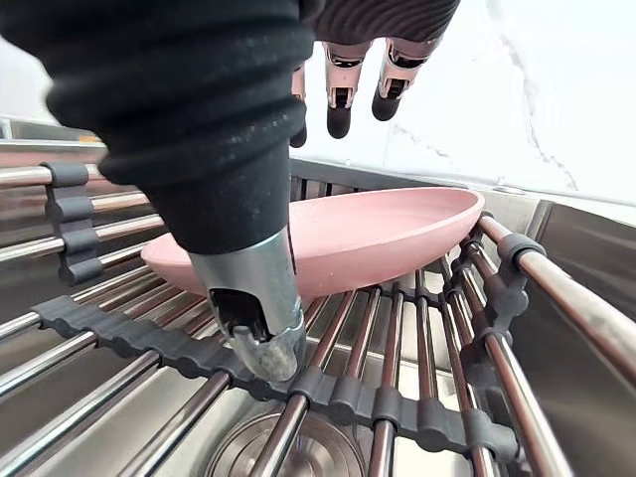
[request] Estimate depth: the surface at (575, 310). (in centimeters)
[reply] 6.3 cm from the camera.
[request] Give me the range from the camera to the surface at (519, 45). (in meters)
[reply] 0.353 m, roughly.
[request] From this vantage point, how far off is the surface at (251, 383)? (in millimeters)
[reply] Somewhere near 114 mm.
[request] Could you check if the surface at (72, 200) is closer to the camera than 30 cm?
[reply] Yes.
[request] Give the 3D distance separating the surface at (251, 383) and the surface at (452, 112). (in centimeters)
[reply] Approximately 40.6 cm.
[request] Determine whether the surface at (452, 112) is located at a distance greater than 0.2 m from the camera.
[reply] Yes.
